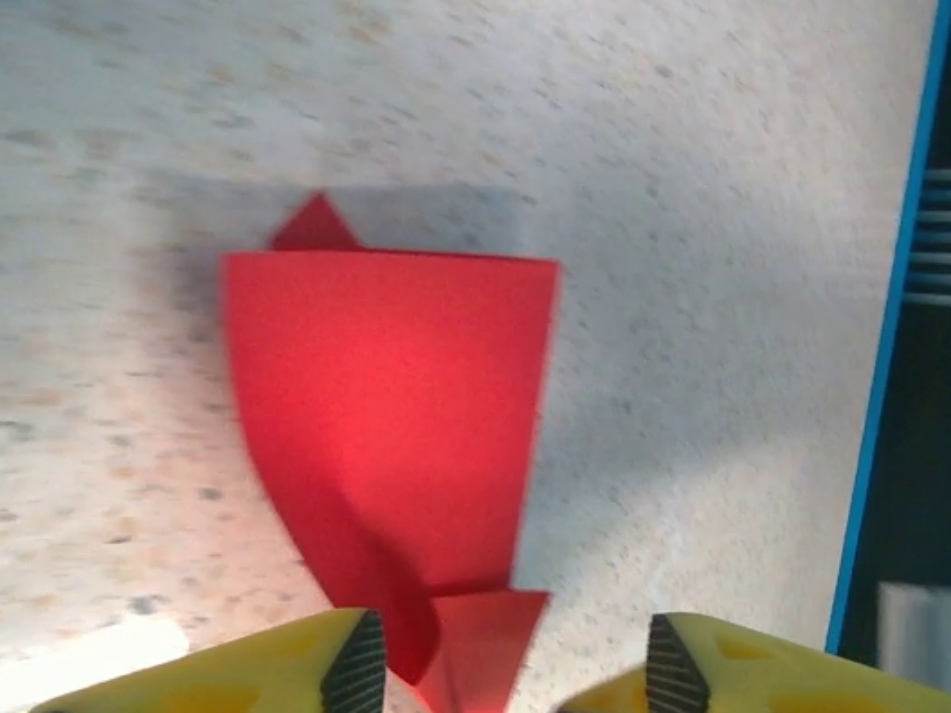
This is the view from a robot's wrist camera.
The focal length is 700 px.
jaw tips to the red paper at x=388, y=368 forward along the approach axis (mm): 84
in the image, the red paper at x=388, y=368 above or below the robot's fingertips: above
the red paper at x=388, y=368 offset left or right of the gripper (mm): left 31
